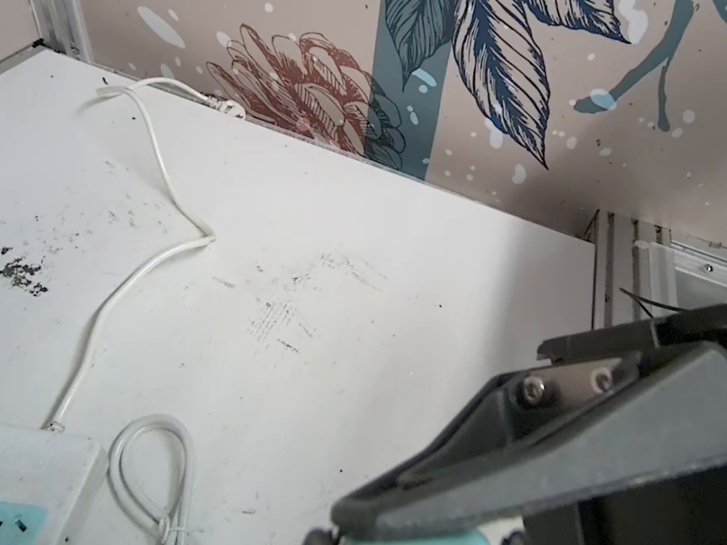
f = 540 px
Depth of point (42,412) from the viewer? 41.5 cm
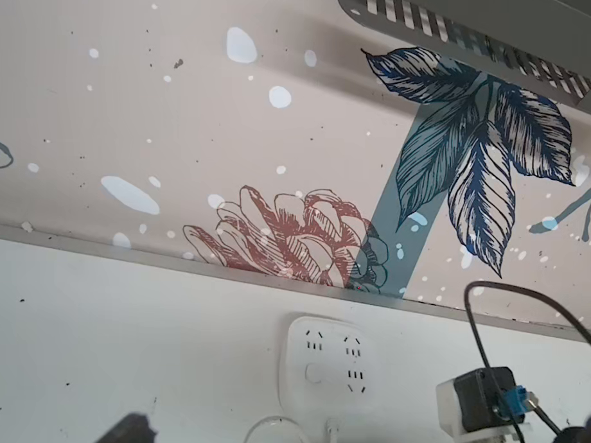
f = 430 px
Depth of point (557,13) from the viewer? 24.3 cm
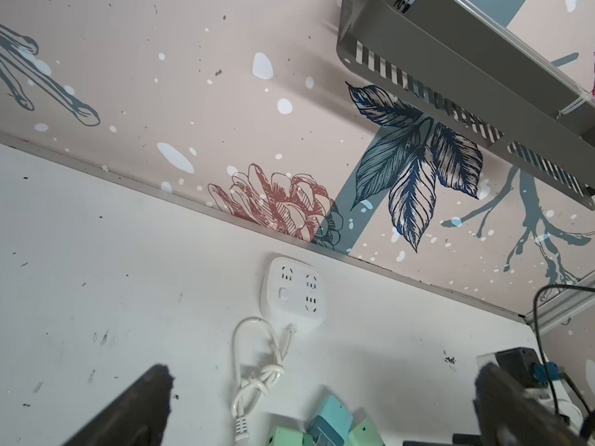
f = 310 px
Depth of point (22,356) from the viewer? 32.4 cm
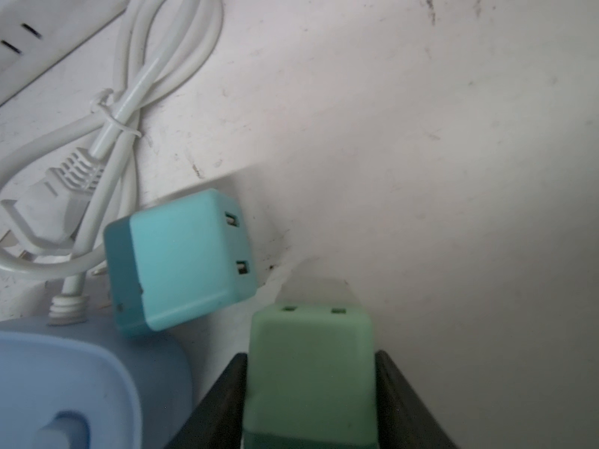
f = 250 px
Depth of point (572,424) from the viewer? 8.4 cm
